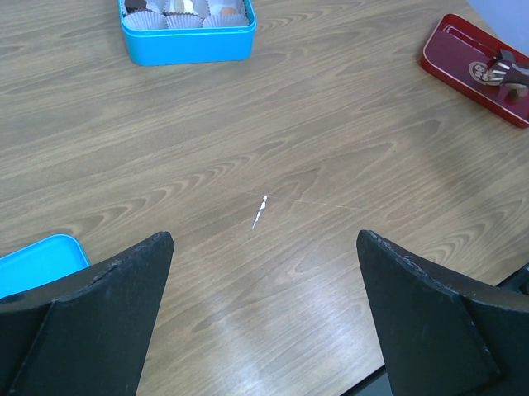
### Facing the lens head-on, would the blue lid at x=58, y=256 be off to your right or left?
right

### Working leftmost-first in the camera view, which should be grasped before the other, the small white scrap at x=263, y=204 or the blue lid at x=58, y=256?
the blue lid

